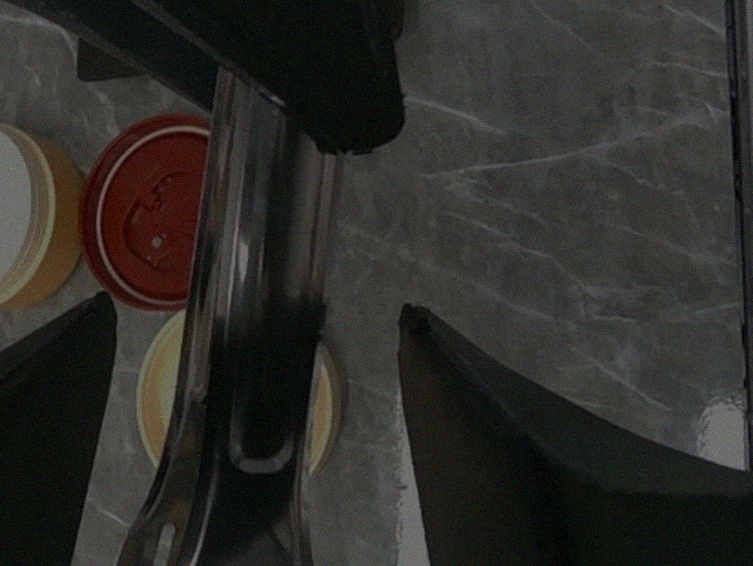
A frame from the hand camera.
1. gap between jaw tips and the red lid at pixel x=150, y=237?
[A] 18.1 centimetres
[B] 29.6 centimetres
[B] 29.6 centimetres
